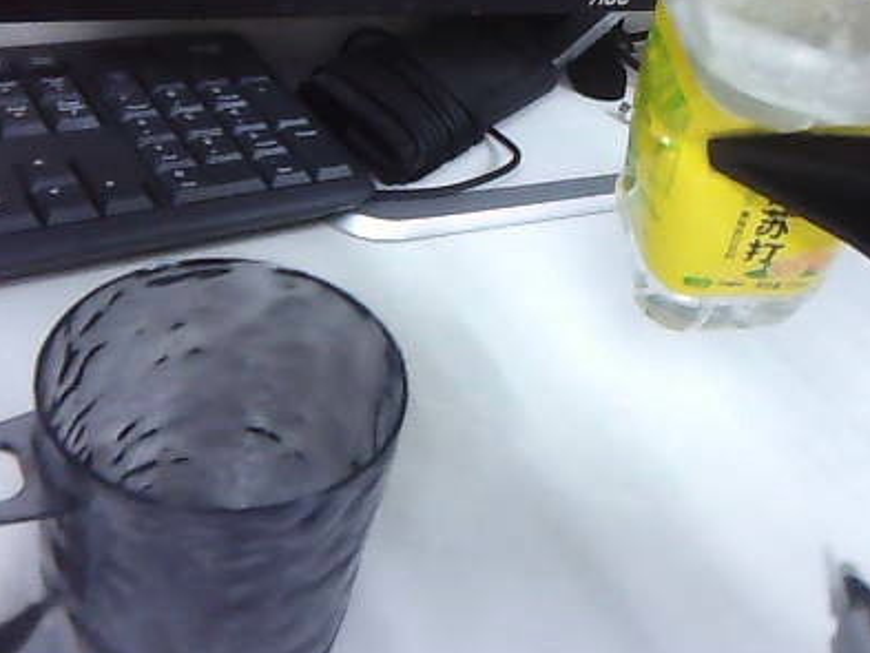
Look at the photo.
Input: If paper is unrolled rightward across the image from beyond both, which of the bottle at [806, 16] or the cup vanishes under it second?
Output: the bottle
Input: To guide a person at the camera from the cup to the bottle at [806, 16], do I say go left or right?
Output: right
